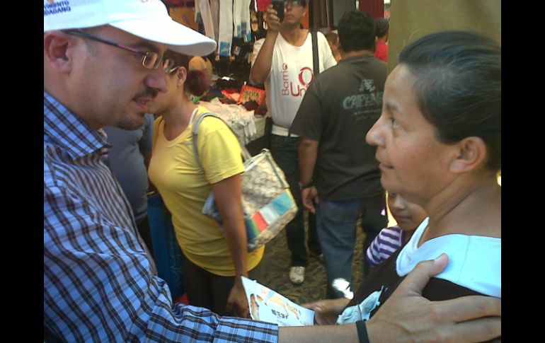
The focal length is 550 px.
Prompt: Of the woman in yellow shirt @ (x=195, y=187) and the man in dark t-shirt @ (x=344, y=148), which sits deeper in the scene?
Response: The man in dark t-shirt

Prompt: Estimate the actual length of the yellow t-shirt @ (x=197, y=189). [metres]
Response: 0.59 m

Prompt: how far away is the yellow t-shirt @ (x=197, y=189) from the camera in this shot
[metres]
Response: 1.97 m

